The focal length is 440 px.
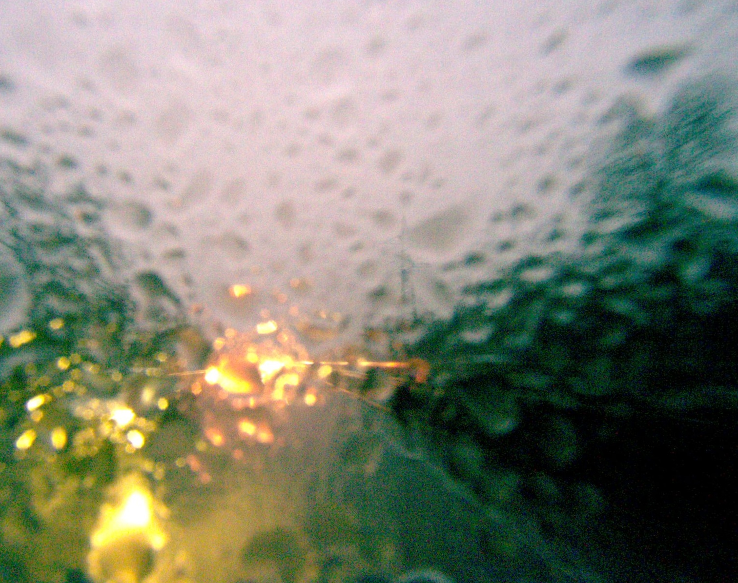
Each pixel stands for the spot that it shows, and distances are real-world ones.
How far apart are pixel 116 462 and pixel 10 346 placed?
113 feet

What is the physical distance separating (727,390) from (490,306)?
8049 centimetres

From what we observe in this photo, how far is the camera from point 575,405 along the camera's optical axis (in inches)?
298

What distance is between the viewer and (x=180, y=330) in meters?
68.5

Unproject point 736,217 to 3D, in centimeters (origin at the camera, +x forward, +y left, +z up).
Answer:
(3959, -2564, 475)

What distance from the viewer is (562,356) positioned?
52073 mm

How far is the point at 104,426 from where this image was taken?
6.90 metres

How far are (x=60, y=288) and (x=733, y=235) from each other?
58603 mm

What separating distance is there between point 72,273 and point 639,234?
178 ft

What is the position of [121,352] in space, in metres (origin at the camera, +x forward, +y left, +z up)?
(63.73, 39.32, -9.31)

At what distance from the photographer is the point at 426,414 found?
10.5 meters

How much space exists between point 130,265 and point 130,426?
121ft

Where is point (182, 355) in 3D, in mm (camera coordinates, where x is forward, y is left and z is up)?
(69365, 31501, -10451)

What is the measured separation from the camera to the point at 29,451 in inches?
289

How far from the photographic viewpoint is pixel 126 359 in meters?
63.7

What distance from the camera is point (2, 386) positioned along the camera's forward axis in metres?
35.3

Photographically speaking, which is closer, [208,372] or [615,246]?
[615,246]

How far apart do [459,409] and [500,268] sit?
208 feet

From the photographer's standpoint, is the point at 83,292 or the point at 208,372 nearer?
the point at 83,292

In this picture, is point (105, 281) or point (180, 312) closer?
point (105, 281)

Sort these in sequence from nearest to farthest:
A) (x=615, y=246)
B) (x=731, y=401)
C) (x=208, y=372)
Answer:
(x=731, y=401) < (x=615, y=246) < (x=208, y=372)

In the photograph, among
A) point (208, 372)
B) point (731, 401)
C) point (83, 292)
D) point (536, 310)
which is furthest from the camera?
point (536, 310)

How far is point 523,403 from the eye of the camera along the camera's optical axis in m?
7.69
